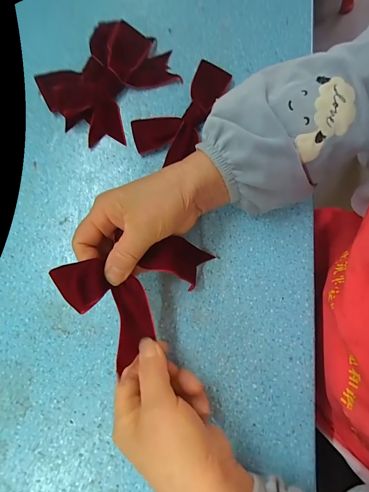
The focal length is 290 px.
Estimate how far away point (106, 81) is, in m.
0.31
